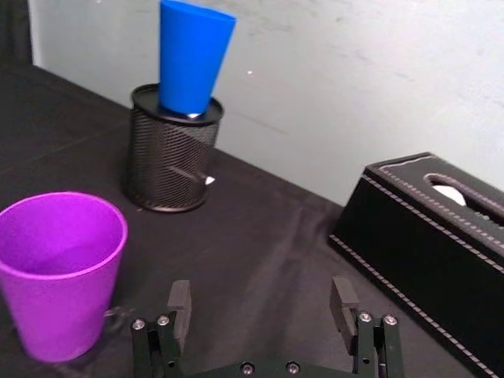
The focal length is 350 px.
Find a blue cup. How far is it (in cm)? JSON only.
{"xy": [196, 32], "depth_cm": 25.9}
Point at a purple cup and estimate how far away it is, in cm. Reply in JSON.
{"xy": [53, 248], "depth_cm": 20.9}
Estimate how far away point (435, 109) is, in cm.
57.8
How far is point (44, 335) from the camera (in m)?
0.18
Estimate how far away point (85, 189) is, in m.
0.34
